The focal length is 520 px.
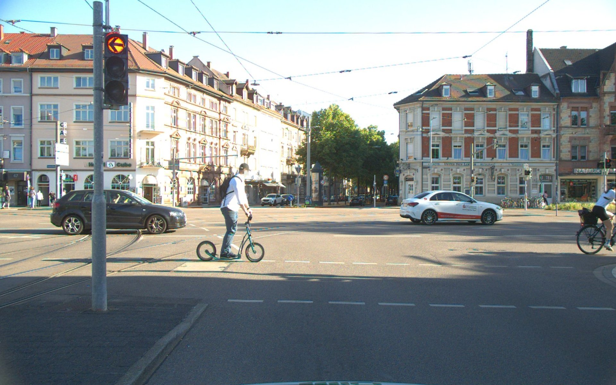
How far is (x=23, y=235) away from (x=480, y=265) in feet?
45.3

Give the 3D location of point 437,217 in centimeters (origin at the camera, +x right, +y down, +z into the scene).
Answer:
(537, 113, 2232)

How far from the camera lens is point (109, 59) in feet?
19.7

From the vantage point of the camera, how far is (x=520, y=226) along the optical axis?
2165 centimetres

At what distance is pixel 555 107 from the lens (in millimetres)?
58101

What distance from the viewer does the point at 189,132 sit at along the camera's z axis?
65203mm

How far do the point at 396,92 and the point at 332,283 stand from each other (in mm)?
15626

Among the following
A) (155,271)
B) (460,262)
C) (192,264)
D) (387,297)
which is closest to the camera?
(387,297)

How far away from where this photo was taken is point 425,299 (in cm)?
747

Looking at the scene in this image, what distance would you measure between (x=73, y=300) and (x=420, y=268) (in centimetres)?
628

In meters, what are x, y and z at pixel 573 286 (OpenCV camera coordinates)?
(4.33, 1.54, 8.63)

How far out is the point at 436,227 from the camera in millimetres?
20596

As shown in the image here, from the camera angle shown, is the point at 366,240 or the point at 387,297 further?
the point at 366,240

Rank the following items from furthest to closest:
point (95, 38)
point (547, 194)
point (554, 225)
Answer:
1. point (547, 194)
2. point (554, 225)
3. point (95, 38)

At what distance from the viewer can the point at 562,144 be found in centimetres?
5817

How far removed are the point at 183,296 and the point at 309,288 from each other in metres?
1.87

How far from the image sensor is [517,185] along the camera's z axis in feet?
190

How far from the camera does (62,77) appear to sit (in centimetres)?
5700

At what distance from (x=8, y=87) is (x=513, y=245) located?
59021 millimetres

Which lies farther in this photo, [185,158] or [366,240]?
[185,158]

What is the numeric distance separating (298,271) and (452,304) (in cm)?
321

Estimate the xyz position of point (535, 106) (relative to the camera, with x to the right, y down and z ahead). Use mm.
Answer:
(25013, -8841, 58199)
